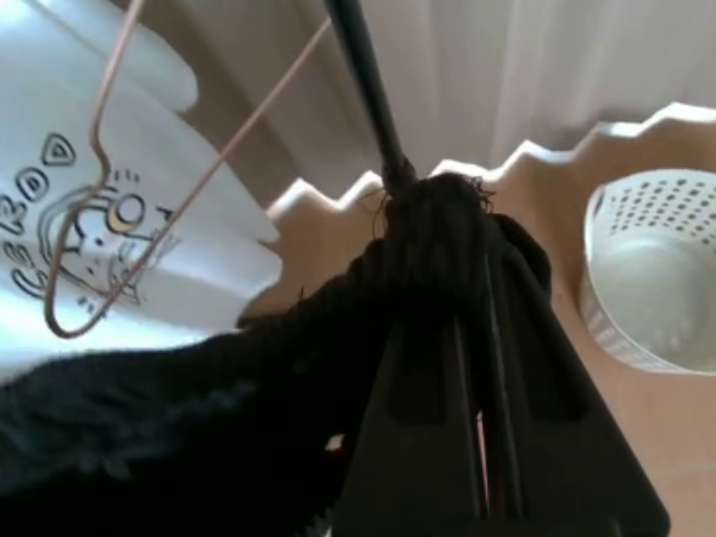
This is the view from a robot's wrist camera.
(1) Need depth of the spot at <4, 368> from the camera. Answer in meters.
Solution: It's 0.590 meters away.
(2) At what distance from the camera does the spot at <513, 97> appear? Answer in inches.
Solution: 43.5 inches.
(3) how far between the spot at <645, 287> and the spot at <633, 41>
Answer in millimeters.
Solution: Around 567 millimeters.
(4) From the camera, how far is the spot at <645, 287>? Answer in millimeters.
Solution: Maybe 1237 millimeters.
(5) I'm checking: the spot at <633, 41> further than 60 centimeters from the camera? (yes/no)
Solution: Yes
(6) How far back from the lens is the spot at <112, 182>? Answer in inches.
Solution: 25.3 inches.
